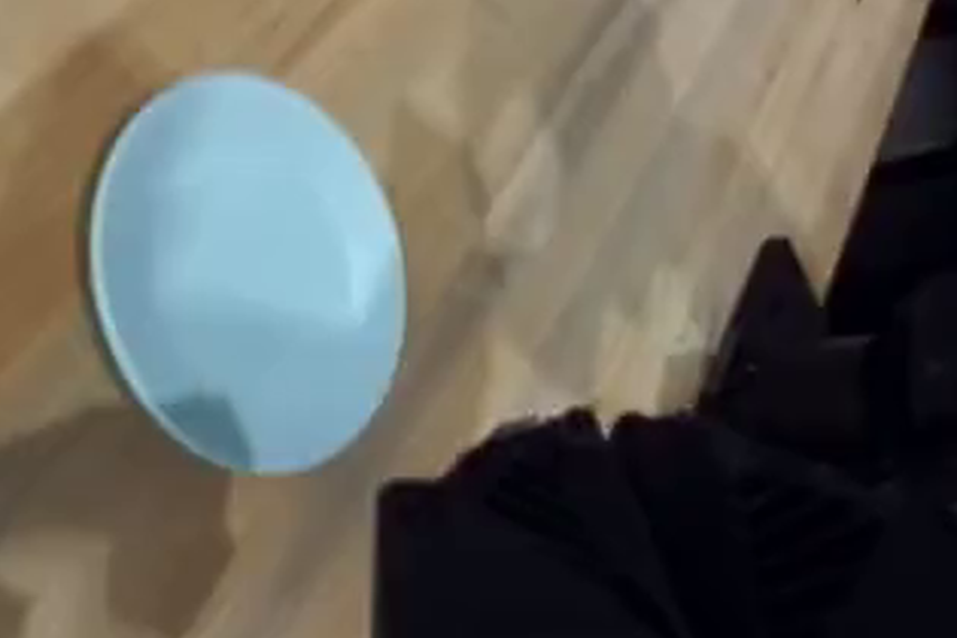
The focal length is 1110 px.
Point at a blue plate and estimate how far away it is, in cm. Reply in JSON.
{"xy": [247, 271], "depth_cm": 31.4}
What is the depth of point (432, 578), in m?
0.146
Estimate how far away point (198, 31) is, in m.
0.317
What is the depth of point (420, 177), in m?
0.382
